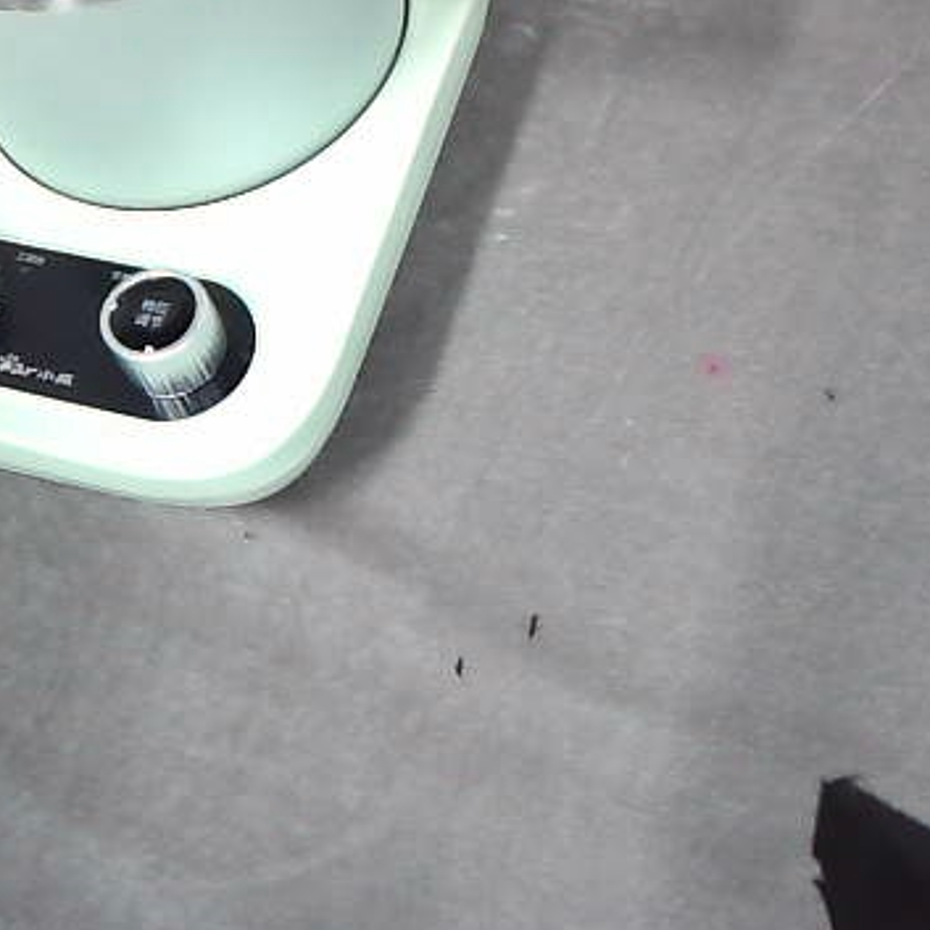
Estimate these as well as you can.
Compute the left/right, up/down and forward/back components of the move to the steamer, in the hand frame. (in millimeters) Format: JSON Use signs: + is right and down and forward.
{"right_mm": -58, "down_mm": -77, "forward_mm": 256}
